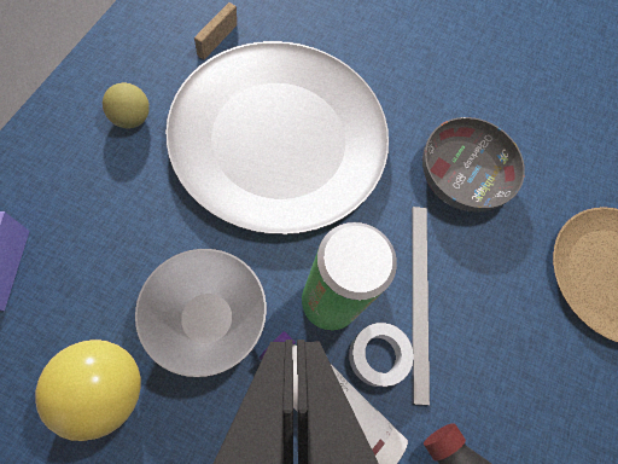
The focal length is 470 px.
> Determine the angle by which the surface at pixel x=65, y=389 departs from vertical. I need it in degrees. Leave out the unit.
82
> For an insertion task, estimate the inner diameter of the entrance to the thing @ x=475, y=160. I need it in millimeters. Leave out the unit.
97
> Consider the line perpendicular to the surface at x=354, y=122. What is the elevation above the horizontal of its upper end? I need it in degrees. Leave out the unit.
73
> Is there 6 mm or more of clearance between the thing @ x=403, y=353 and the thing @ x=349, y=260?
Yes
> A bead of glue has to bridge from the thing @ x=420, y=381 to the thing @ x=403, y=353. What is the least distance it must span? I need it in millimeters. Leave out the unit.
5
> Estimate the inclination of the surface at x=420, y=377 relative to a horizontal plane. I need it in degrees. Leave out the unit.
2
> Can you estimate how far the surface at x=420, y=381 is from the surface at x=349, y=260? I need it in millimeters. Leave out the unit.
169
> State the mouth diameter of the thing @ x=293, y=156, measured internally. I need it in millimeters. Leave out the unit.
218
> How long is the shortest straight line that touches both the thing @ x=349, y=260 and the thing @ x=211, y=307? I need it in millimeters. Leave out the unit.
33
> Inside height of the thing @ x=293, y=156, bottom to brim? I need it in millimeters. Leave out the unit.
16
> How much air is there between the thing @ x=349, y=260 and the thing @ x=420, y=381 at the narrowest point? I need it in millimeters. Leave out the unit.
50
